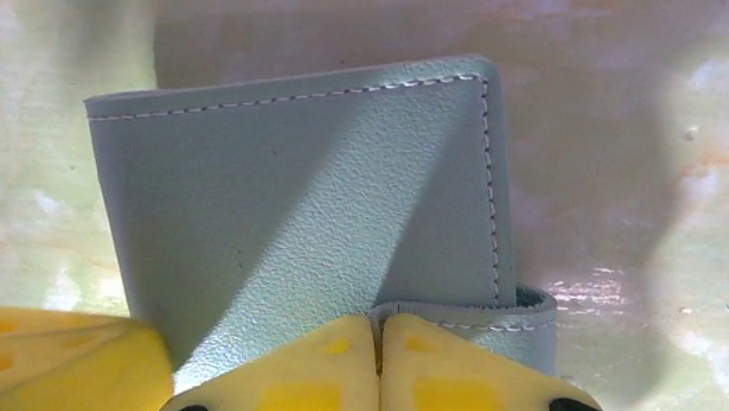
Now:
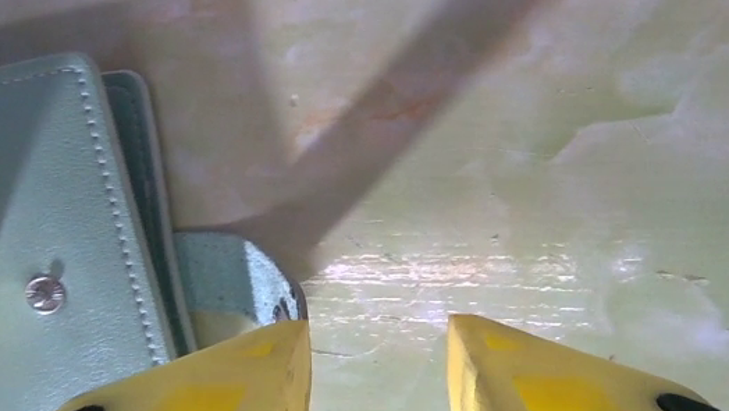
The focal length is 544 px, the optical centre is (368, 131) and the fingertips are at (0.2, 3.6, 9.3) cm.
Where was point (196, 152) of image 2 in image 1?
[537, 188]
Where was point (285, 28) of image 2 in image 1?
[701, 39]
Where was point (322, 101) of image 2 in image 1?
out of view
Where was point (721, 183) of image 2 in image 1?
out of view
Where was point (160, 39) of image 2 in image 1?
[517, 41]
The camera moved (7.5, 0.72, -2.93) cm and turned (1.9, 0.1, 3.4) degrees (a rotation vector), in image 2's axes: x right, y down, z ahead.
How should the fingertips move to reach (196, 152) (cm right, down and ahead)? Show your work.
Match in image 1: (537, 188)
Lens distortion: small
Without the rotation = (537, 188) rotated by (-1.9, -0.1, -3.4) degrees = (540, 196)
Shift in x = 540 - 196 = 344 px
Pixels from centre = 540 - 368 = 172 px
Depth = (focal length · move right - pixels from centre · move ahead) / shift = (544 · 7.5 - 172 · (-2.93)) / 344 = (4080 - (-503.96)) / 344 = 4583.96 / 344 = 13.3 cm
Right of the camera = (x - centre x) · depth / focal length = (196 - 368) · 13.3 / 544 = -4.2 cm
Down from the camera = (y - centre y) · depth / focal length = (152 - 131) · 13.3 / 544 = 0.5 cm
Offset = (right, down, depth) - fingertips = (-4.2, 0.5, 13.3) - (0.2, 3.6, 9.3) = (-4.4, -3.1, 4.0) cm
Between the fingers? no
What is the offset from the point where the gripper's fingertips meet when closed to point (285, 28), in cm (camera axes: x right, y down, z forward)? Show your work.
Match in image 1: (701, 39)
Lens distortion: small
Without the rotation = (701, 39) rotated by (-1.9, -0.1, -3.4) degrees = (692, 38)
Shift in x = 692 - 285 = 407 px
Pixels from centre = 692 - 368 = 324 px
Depth = (focal length · move right - pixels from centre · move ahead) / shift = (544 · 7.5 - 324 · (-2.93)) / 407 = (4080 - (-949.32)) / 407 = 5029.32 / 407 = 12.4 cm
Right of the camera = (x - centre x) · depth / focal length = (285 - 368) · 12.4 / 544 = -1.9 cm
Down from the camera = (y - centre y) · depth / focal length = (28 - 131) · 12.4 / 544 = -2.3 cm
Offset = (right, down, depth) - fingertips = (-1.9, -2.3, 12.4) - (0.2, 3.6, 9.3) = (-2.1, -5.9, 3.1) cm
Between the fingers? no
